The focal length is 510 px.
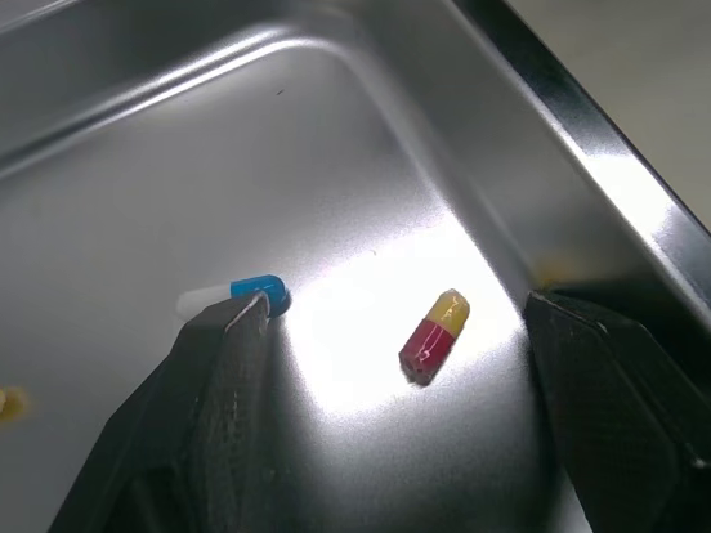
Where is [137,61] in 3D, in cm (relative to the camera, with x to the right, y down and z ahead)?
(-5.7, -5.4, 13.0)

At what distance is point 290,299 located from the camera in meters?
0.11

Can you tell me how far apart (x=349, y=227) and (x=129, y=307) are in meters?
0.05

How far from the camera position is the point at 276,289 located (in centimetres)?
10.5

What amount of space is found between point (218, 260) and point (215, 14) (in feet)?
0.22

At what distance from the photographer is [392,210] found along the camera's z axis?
112mm

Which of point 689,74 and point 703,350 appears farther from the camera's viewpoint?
point 689,74

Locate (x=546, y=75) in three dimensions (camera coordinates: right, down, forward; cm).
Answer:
(3.6, -3.6, 9.5)

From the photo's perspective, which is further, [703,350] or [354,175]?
[354,175]

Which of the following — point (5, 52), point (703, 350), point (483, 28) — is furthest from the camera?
point (5, 52)

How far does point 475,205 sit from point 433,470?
0.06m

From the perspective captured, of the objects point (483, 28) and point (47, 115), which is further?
point (47, 115)

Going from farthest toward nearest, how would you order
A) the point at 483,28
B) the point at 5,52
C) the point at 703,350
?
the point at 5,52 → the point at 483,28 → the point at 703,350

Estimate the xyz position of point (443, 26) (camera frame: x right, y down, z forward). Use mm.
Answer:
(19, -51, 107)

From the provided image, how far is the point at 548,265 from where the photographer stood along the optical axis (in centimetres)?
9.9

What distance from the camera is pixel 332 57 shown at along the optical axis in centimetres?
12.8

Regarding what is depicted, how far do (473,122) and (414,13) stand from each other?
3.0cm

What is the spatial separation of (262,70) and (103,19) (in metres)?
0.04

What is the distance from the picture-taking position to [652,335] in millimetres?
82

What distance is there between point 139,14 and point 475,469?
0.426 feet

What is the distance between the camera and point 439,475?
3.63 inches

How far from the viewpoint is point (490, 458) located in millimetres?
92

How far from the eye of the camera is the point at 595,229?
8.8 centimetres
